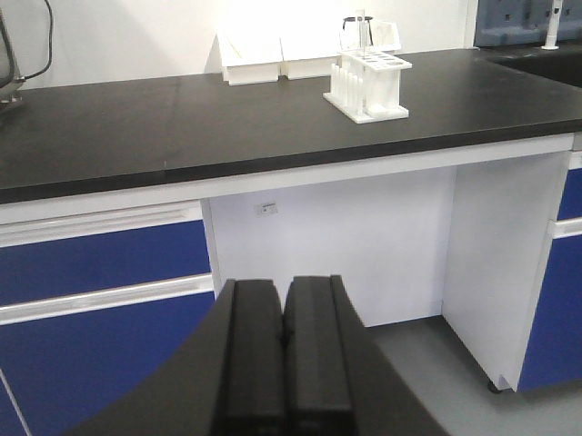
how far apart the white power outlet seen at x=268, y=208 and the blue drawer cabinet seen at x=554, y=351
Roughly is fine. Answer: 740mm
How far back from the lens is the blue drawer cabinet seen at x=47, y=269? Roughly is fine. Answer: 726mm
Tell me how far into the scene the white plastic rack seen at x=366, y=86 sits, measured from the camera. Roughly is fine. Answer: 824mm
